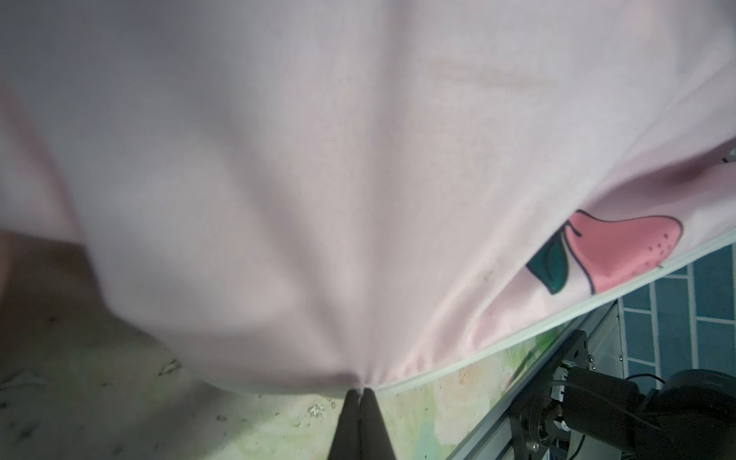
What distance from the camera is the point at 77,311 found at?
0.084 m

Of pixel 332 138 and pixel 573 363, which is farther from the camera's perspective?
pixel 573 363

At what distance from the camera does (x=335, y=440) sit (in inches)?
2.66

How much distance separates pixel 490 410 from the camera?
9.18 inches

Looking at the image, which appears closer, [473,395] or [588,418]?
[473,395]

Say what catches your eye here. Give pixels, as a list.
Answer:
- light-pink case [319, 178]

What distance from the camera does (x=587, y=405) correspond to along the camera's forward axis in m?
0.266

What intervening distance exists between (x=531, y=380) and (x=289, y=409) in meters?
0.269

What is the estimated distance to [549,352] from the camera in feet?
0.990

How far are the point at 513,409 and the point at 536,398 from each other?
34 mm

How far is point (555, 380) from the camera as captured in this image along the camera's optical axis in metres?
0.284

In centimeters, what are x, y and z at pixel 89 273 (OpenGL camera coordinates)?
(-9.0, -1.2, -8.4)

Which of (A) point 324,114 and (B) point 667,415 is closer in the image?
(A) point 324,114

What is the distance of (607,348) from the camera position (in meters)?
0.431

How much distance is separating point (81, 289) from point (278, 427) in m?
0.093

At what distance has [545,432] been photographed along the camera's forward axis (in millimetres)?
273

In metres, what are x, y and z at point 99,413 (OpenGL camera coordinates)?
(-0.090, -0.056, -0.087)

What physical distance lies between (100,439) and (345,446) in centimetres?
8.9
